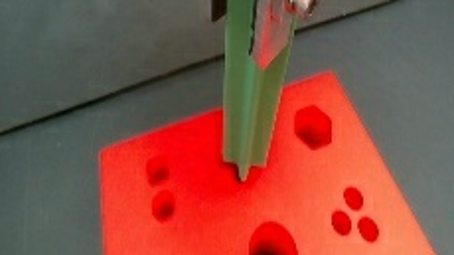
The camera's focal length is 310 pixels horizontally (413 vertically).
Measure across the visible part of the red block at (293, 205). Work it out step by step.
True span ≈ 23.7 cm
Edge pixels: (103, 205), (405, 205)
Apparent span = 405 - 103 = 302 px
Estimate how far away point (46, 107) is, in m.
0.338
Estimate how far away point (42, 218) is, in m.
0.287
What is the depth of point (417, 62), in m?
0.388
